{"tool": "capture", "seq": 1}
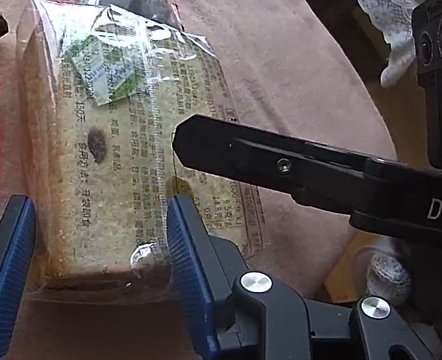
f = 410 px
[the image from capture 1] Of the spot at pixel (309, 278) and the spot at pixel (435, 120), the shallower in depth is the spot at pixel (435, 120).
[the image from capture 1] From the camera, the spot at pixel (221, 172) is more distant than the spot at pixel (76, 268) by 2.7 cm.
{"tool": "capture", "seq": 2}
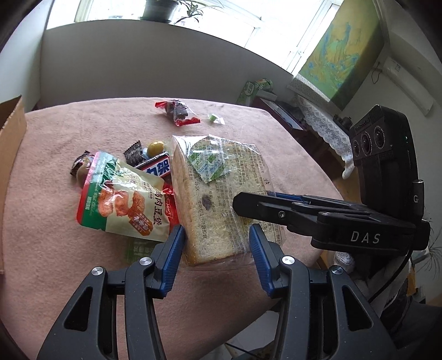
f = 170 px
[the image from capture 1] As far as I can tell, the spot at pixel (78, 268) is 10.9 cm from the camera.
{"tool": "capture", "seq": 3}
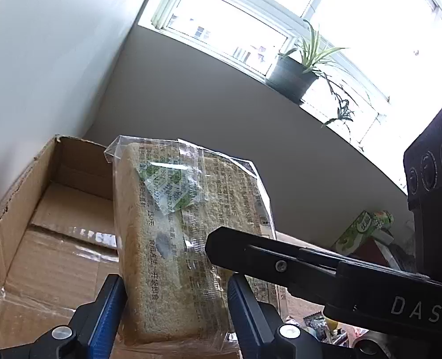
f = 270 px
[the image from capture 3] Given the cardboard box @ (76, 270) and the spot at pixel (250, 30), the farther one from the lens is the spot at pixel (250, 30).
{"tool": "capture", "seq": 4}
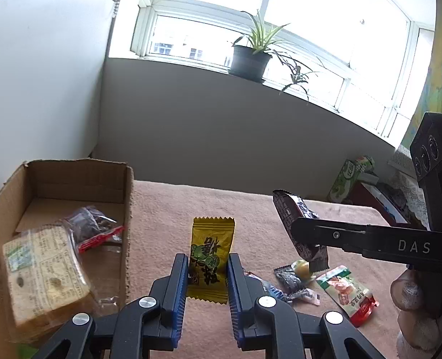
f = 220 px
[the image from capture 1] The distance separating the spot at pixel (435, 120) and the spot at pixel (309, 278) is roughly 11.1 cm.
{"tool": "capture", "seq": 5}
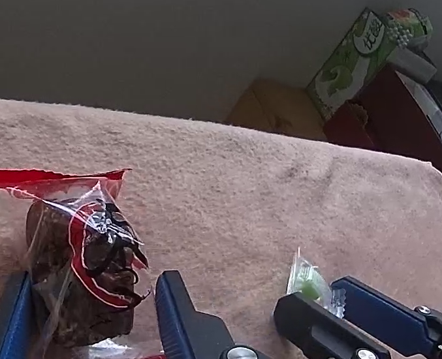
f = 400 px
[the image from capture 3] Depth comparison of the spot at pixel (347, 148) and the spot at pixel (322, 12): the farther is the spot at pixel (322, 12).
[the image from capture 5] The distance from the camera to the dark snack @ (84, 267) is 10.1 cm.
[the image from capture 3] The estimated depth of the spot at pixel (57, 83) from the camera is 29.0 cm.
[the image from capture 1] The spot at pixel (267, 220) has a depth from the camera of 22.4 cm.
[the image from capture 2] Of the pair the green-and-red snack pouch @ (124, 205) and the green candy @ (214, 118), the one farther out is the green candy.
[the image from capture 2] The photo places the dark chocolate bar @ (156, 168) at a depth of 17.4 cm.
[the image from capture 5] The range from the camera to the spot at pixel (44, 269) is 10.4 cm.
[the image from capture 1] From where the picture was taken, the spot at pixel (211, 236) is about 10.5 cm away.
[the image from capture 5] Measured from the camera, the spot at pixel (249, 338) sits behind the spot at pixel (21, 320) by 6.6 cm.
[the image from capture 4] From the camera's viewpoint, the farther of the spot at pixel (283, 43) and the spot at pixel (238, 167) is the spot at pixel (283, 43).
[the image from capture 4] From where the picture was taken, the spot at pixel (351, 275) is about 28.8 cm away.
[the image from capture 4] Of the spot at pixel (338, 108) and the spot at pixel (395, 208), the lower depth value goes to the spot at pixel (395, 208).
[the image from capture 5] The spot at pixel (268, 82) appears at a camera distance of 84.6 cm.
